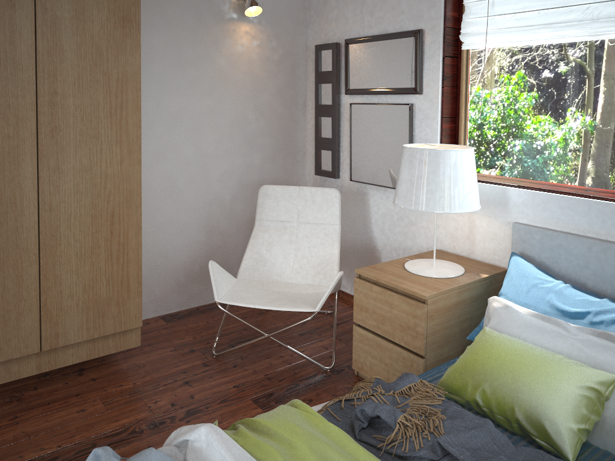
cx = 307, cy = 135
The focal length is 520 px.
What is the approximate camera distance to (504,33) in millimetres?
2614

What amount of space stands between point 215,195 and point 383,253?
112 cm

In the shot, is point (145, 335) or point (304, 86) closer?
point (145, 335)

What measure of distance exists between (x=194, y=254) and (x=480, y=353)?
2.00m

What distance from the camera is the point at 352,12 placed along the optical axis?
3368 mm

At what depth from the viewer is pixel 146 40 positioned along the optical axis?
303 centimetres

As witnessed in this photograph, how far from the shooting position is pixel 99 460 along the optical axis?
136 centimetres

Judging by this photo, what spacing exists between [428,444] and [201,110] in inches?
91.3

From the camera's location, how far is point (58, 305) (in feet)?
7.39

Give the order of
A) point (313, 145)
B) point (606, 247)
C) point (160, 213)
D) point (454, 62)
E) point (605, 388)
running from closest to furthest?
point (605, 388), point (606, 247), point (454, 62), point (160, 213), point (313, 145)

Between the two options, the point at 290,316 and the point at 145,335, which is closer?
the point at 145,335

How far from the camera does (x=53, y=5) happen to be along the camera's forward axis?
2175mm

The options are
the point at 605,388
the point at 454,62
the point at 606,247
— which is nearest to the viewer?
the point at 605,388

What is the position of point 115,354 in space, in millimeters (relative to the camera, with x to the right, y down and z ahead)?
(-983, 1119, 2677)

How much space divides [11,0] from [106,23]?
0.37 metres

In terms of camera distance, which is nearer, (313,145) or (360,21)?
(360,21)

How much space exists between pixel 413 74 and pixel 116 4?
1588 millimetres

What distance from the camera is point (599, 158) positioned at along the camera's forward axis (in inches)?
91.7

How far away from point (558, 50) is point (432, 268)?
118 centimetres

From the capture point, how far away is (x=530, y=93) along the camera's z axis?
2577 mm

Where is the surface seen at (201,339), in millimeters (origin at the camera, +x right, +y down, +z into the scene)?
(-579, 1114, 2862)

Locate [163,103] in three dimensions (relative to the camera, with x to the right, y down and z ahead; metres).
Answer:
(-0.85, -0.19, 3.11)

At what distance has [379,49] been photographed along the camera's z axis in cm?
313
